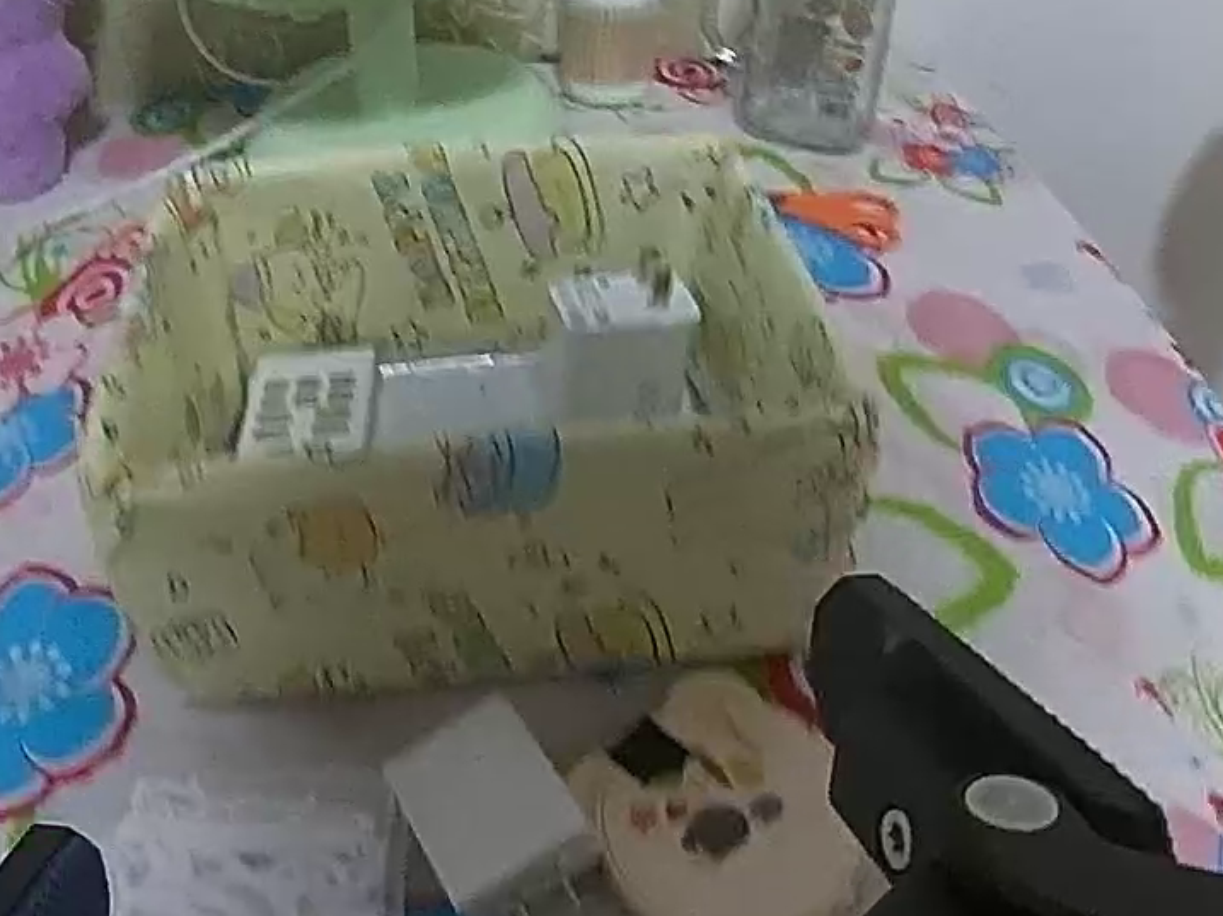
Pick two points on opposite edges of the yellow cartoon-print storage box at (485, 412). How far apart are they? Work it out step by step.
True size: about 19.8 cm
Edge pixels: (85, 442), (849, 385)
Size in the image = sqrt((849 - 85)^2 + (442 - 385)^2) = 766 px
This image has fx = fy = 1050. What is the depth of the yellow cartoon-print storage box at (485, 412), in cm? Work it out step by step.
Depth = focal length * true size / size in the image = 1050 * 19.8 / 766 = 27.1 cm
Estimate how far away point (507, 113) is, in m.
0.535
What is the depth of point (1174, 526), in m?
0.357
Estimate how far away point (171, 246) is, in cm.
31.7
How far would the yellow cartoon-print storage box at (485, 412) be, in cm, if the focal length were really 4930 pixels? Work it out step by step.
Depth = focal length * true size / size in the image = 4930 * 19.8 / 766 = 127.4 cm
